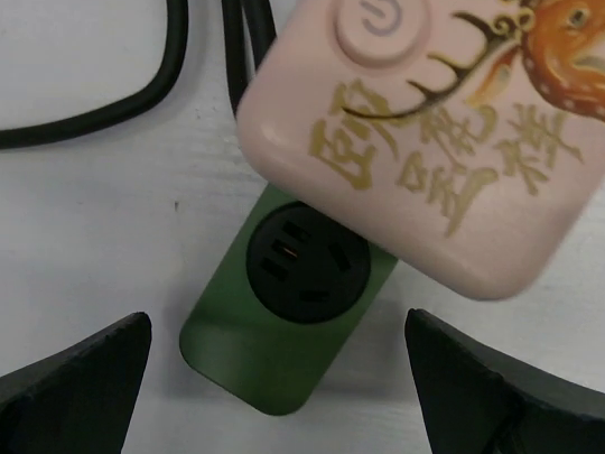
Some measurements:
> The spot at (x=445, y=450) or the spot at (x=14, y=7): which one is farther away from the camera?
the spot at (x=14, y=7)
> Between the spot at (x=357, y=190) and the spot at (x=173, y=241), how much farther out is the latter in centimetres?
9.3 centimeters
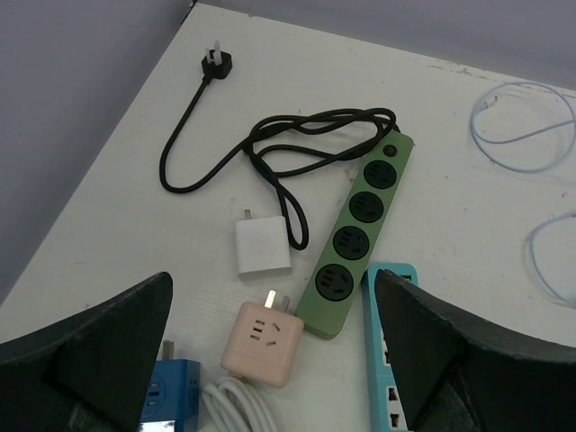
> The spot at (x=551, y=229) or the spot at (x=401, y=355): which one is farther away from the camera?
the spot at (x=551, y=229)
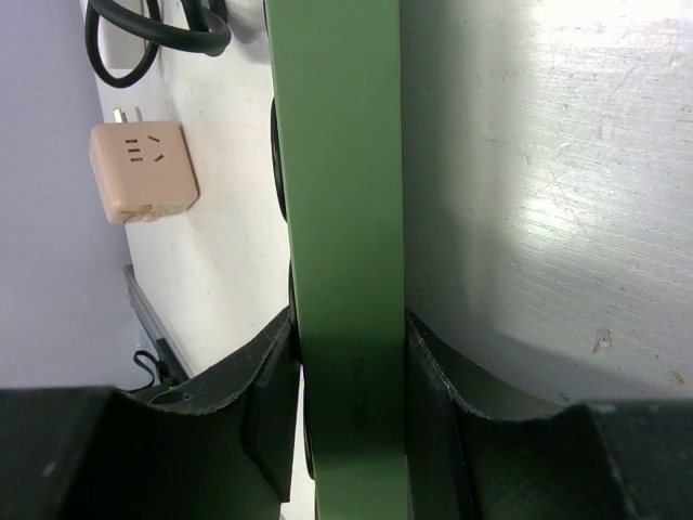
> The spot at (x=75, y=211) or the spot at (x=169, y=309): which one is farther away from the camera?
the spot at (x=75, y=211)
